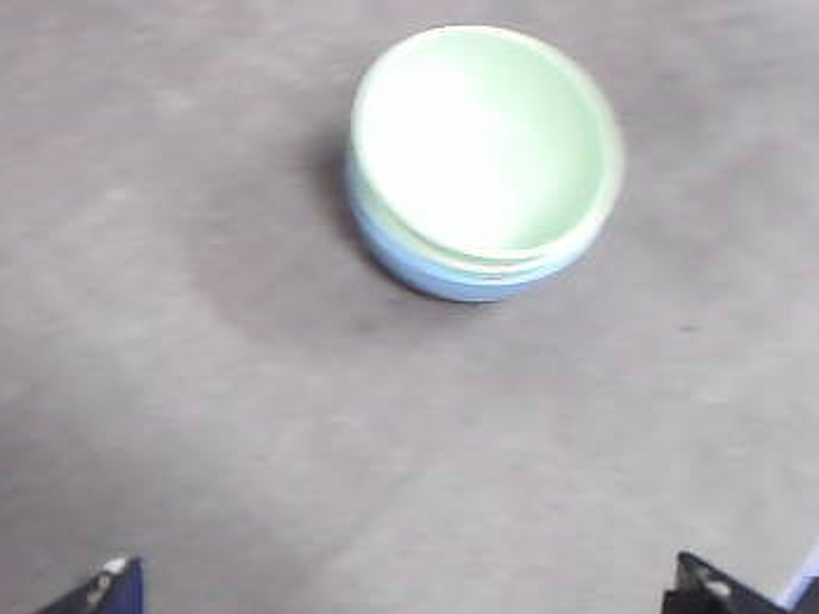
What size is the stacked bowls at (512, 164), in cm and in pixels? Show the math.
Actual span ≈ 15.2 cm
Opposite edges: (344, 164), (622, 164)
Span in the image = 622 - 344 = 278 px
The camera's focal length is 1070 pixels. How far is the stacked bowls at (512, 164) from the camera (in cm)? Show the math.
Distance = focal length * actual span / span in the image = 1070 * 15.2 / 278 = 58.5 cm
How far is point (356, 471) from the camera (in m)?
0.547
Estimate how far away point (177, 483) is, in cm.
53.2
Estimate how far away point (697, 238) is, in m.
0.645
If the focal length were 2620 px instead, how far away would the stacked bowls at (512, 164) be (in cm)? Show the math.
Distance = focal length * actual span / span in the image = 2620 * 15.2 / 278 = 143.3 cm
